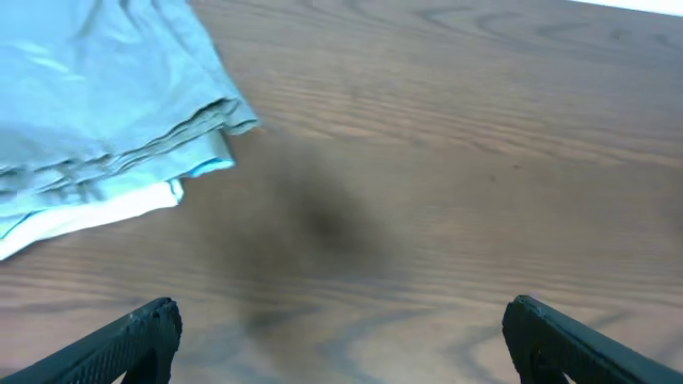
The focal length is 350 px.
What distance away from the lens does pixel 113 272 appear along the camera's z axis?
286 mm

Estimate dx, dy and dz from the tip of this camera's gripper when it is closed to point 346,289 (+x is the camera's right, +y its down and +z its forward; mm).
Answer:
(2, 52, 211)

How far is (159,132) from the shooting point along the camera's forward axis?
0.303 metres

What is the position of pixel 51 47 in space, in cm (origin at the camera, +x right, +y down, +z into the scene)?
(-27.5, -13.6, 32.2)

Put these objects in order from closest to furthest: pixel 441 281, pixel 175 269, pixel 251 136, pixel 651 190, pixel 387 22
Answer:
1. pixel 175 269
2. pixel 441 281
3. pixel 251 136
4. pixel 651 190
5. pixel 387 22

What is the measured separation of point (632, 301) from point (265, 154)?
0.398m

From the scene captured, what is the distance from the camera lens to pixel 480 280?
12.95 inches

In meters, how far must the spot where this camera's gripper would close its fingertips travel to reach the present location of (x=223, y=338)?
0.219

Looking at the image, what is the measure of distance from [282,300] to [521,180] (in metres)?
0.292

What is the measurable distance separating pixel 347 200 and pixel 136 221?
0.195 meters

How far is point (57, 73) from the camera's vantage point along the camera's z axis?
1.022 feet

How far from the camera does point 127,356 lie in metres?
0.072

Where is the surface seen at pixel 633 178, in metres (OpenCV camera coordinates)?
(0.352, -0.017, 0.418)

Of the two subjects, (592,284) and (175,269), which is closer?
(175,269)

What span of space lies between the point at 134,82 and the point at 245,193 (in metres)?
0.152

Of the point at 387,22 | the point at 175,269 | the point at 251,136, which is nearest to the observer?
the point at 175,269

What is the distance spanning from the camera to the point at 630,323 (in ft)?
1.076

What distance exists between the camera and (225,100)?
13.43 inches

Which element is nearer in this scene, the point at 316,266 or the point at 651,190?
the point at 316,266

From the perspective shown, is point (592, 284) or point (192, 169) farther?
point (592, 284)

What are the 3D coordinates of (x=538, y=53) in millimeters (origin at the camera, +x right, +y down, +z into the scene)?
(289, -207, 512)

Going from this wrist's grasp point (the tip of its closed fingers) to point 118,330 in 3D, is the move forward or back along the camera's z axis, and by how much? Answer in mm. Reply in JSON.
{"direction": "back", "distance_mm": 25}

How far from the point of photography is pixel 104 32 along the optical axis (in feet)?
1.150

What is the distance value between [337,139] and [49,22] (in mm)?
302

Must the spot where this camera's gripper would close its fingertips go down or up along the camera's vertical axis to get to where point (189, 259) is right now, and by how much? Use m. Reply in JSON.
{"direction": "down", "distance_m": 0.024}

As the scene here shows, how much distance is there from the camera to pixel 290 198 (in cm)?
34.1

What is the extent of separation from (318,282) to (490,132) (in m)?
0.277
